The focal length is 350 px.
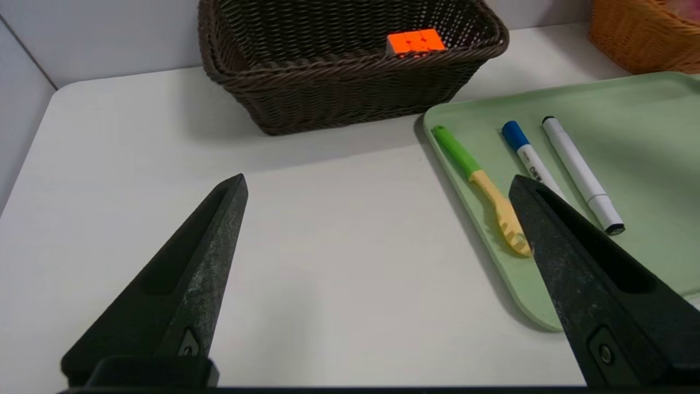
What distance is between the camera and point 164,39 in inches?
17.48

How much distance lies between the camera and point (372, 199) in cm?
34.4

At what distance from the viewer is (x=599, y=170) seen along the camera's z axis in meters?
0.36

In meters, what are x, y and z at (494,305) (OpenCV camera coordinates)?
(0.119, 0.089, 0.283)

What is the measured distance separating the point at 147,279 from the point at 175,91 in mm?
434

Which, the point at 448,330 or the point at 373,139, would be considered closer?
the point at 448,330

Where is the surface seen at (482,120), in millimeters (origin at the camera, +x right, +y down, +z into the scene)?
(157, -85, 406)

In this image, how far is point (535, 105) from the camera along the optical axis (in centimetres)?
42.1

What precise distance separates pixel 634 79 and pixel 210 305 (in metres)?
0.56

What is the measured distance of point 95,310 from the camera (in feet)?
0.93

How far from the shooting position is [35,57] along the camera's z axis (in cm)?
42.5

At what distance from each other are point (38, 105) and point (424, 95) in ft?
1.53

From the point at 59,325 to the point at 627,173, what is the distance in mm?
536

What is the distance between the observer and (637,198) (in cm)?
34.0

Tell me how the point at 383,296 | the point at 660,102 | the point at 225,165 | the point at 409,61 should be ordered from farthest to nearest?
1. the point at 660,102
2. the point at 225,165
3. the point at 409,61
4. the point at 383,296

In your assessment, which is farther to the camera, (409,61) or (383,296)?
(409,61)

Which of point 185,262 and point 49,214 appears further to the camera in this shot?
point 49,214

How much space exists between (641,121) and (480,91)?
0.597 ft

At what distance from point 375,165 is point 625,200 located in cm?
24.6

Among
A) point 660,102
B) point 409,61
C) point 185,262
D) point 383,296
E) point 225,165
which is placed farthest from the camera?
point 660,102

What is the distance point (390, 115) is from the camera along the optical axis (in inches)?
16.00

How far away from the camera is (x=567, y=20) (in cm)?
55.4

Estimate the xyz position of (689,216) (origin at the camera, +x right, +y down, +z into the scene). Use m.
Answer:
(0.322, 0.021, 0.328)
